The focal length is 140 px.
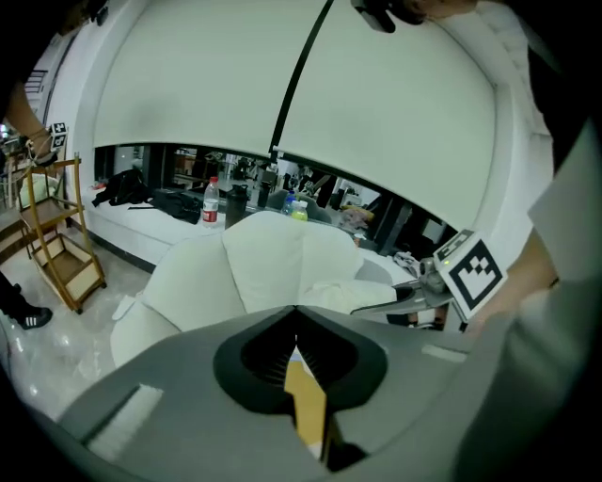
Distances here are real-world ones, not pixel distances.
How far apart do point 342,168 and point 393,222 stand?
1.703ft

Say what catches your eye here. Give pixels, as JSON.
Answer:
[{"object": "yellow seat", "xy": [307, 409]}, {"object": "wooden rack", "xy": [59, 247]}]

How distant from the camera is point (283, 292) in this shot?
401 millimetres

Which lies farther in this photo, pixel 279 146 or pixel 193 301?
pixel 279 146

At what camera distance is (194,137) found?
520 mm

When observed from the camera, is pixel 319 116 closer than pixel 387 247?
Yes

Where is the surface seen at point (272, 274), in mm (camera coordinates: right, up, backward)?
(-80, -96, -392)

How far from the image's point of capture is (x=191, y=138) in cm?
52.0

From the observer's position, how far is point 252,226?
403mm

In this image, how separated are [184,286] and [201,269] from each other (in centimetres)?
5.8

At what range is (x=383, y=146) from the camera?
23.26 inches

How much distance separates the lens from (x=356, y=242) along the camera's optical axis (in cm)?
83.2

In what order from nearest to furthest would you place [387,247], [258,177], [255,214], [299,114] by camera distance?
[255,214] < [299,114] < [387,247] < [258,177]

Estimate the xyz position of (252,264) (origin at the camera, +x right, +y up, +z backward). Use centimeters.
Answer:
(-13.4, -6.6, -38.1)

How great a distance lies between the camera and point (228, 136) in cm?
54.1

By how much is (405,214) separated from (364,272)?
2.090ft

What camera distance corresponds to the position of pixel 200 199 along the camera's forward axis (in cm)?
77.6

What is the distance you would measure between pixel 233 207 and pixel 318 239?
34.8 cm
